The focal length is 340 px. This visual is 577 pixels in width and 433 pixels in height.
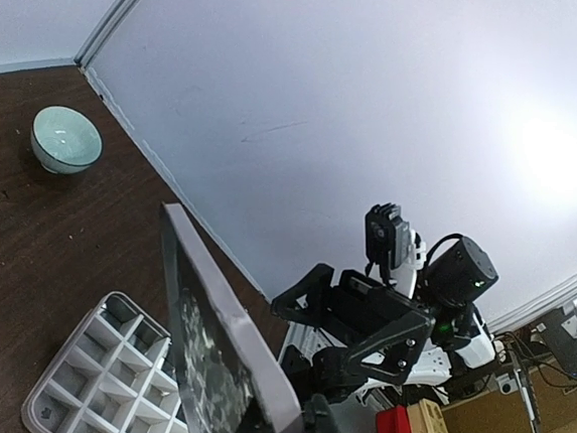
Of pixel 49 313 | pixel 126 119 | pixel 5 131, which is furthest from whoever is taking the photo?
pixel 126 119

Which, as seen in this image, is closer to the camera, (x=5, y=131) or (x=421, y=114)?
(x=5, y=131)

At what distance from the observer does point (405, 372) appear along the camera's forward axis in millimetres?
248

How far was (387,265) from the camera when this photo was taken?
0.290m

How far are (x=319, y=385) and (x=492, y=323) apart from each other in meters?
0.445

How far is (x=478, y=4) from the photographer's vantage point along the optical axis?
44.2 centimetres

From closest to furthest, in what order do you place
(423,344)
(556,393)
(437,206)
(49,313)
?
(423,344) < (49,313) < (437,206) < (556,393)

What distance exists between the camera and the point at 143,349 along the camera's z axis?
365 millimetres

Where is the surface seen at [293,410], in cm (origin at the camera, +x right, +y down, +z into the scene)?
(0.2, 5.2, 8.1)

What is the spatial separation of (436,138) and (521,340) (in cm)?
51.5

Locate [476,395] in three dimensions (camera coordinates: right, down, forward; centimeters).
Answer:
(164.9, 152.5, 234.9)

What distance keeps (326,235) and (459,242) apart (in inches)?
14.07

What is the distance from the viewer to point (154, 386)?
32.4 cm

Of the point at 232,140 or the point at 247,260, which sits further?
the point at 247,260

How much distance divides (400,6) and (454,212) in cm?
38.5

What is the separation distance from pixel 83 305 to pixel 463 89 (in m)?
0.659

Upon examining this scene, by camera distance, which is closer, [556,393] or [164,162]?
[164,162]

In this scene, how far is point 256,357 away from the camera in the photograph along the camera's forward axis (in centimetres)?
10.1

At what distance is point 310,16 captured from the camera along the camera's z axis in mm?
514

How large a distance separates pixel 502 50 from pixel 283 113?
41.3 centimetres

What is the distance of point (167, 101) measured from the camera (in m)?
0.620

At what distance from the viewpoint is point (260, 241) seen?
0.696 m

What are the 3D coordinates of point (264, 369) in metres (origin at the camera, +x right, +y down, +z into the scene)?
(-0.007, 0.046, 0.096)
